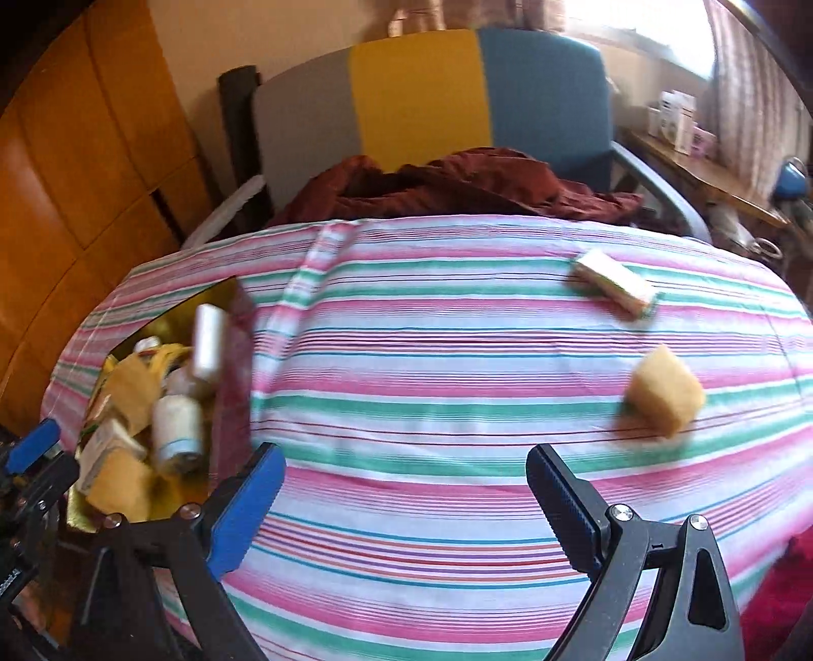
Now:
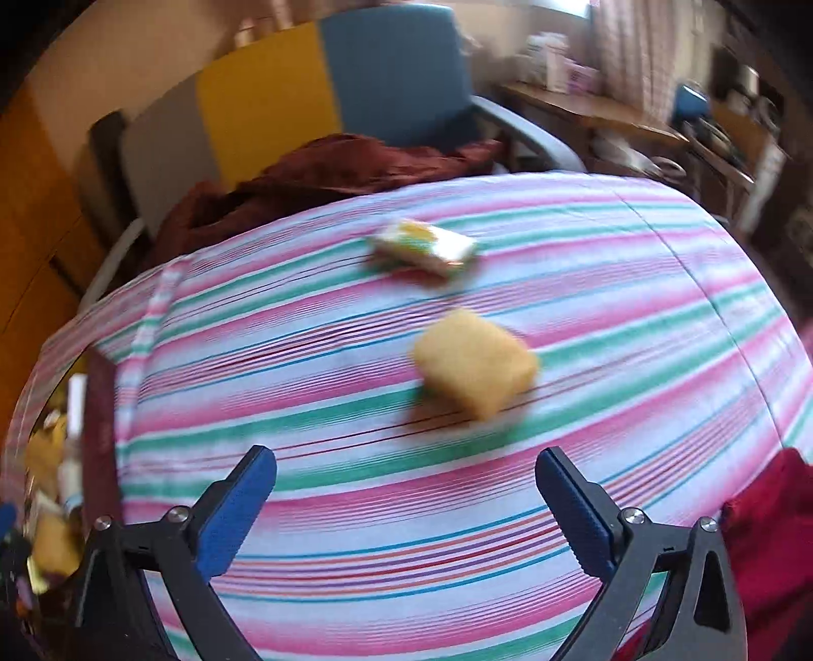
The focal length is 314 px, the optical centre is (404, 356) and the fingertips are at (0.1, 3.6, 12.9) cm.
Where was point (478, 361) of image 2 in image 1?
[680, 391]
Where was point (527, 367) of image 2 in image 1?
[701, 403]
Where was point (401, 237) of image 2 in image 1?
[602, 269]
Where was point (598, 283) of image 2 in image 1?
[730, 348]
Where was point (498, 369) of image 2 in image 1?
[691, 400]
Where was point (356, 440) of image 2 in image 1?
[575, 438]
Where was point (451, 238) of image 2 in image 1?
[642, 283]
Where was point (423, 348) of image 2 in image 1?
[646, 371]
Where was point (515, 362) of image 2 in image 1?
[699, 396]
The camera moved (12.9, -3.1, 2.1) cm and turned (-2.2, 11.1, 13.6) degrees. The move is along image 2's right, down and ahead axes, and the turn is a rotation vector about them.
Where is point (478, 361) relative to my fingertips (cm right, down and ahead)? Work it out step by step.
Same point in image 1: (680, 391)
Lens distortion: too large to triangulate
Depth ≈ 18.6 cm
Right of the camera = (x − centre x) × depth / focal length = (478 − 404) × 18.6 / 314 = 4.4 cm
Down from the camera = (y − centre y) × depth / focal length = (361 − 356) × 18.6 / 314 = 0.3 cm
Offset = (right, down, depth) − fingertips = (4.4, 0.3, 18.6) − (0.1, 3.6, 12.9) = (4.3, -3.3, 5.7) cm
Between the fingers? no
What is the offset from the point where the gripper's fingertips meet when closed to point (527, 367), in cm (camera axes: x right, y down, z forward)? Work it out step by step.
Same point in image 1: (701, 403)
Lens distortion: too large to triangulate
Depth ≈ 18.0 cm
Right of the camera ≈ 7.5 cm
Down from the camera ≈ 0.7 cm
Offset = (right, down, depth) − fingertips = (7.5, 0.7, 18.0) − (0.1, 3.6, 12.9) = (7.4, -2.9, 5.1) cm
Between the fingers? no
